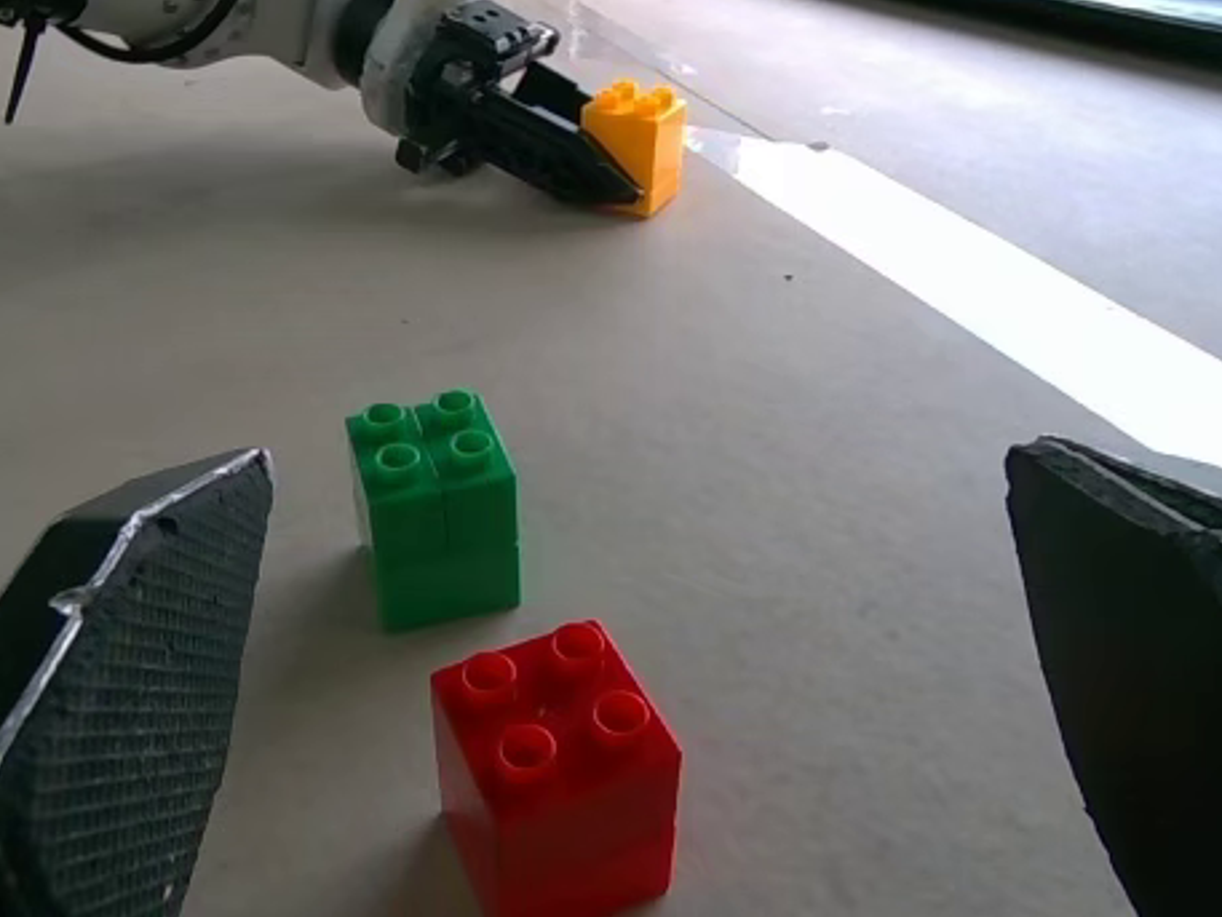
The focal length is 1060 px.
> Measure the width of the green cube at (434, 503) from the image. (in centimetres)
3
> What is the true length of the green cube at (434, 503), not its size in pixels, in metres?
0.05
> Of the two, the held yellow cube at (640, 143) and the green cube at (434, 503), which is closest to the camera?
green cube
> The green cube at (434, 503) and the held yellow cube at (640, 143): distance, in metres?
0.21
